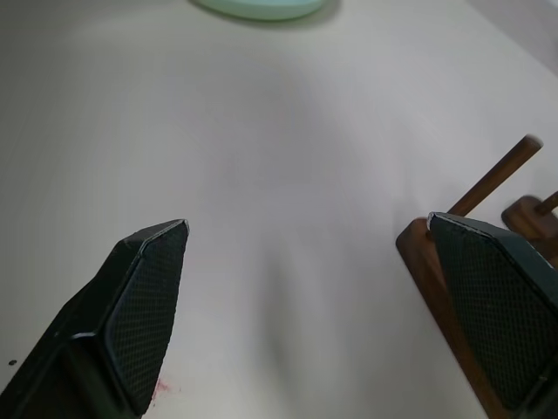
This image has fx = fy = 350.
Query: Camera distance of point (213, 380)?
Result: 153 mm.
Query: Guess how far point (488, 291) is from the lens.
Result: 73 mm.
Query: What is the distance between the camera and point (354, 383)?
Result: 162 mm.
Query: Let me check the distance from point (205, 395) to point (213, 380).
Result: 7 mm.
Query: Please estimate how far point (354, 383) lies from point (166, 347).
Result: 115 mm.
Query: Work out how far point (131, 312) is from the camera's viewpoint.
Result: 64 mm.
